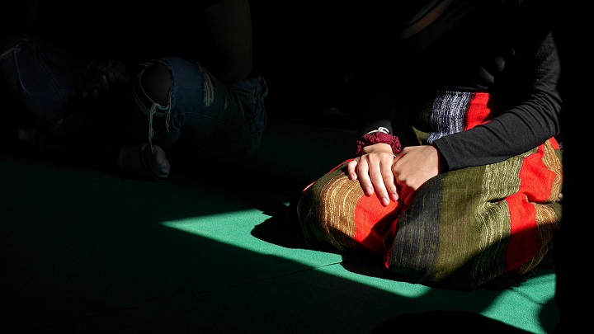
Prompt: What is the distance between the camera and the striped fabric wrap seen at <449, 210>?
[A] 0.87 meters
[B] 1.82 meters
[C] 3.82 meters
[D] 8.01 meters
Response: [B]

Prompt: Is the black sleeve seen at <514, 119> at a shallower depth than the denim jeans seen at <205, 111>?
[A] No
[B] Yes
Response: [B]

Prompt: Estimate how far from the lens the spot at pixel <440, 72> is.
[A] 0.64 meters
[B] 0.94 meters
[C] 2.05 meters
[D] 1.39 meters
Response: [C]

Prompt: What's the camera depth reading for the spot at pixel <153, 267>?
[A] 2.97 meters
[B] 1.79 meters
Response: [B]

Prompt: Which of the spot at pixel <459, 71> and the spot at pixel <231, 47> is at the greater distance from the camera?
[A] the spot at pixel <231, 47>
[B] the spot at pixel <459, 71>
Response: [A]

